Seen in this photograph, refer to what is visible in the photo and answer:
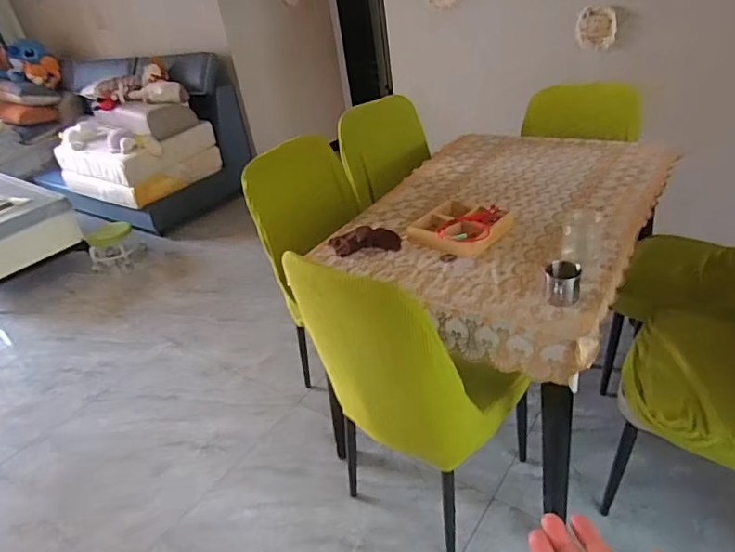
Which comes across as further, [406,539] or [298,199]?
[298,199]

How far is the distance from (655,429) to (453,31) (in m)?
2.17

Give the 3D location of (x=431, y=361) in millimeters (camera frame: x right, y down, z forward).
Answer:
(125, 168, 1014)

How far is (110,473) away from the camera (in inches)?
73.74

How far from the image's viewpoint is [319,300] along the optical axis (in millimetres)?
1093

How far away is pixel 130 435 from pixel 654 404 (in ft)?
5.92

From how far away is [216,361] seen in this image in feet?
7.49

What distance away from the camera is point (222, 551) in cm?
152.1

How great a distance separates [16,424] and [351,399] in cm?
164.6

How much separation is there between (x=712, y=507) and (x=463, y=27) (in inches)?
90.08

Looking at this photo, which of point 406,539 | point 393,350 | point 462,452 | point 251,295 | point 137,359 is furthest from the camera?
point 251,295

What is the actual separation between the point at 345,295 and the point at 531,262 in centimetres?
50.4

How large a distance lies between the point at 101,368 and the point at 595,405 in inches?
83.39

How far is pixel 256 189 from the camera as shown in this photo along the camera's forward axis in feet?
5.51

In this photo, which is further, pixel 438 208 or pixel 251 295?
pixel 251 295

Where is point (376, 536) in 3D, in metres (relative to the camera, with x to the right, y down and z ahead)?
(0.026, 0.759, 1.509)

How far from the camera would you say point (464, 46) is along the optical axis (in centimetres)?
267.9

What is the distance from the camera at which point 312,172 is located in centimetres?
179.1

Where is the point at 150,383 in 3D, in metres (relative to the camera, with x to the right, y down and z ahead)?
(-0.937, 0.464, 2.238)

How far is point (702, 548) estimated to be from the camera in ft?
4.44

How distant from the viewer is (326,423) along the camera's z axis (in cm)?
189.6

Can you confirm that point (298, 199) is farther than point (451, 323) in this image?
Yes

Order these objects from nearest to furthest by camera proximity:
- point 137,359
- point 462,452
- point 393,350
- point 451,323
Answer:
point 393,350 → point 451,323 → point 462,452 → point 137,359
